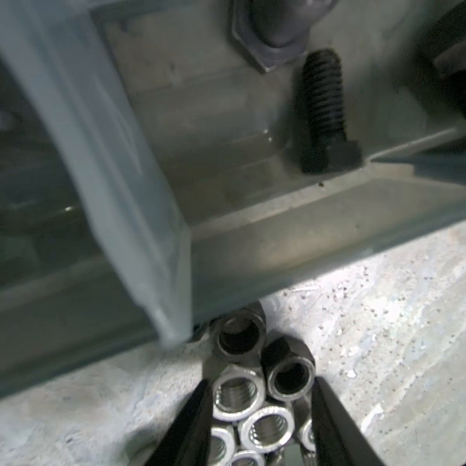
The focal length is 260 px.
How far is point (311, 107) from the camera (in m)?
0.079
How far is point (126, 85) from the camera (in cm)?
7.3
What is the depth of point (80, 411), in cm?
10.1
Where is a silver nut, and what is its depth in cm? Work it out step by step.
Location: (268, 428)
Edge pixels: (243, 447), (292, 411)
Span in the image = √((292 - 243)² + (447 - 411)²) = 61 px
Real span ≈ 2.4 cm
Depth = focal length · real span / span in the image = 260 · 2.4 / 61 = 10.2 cm
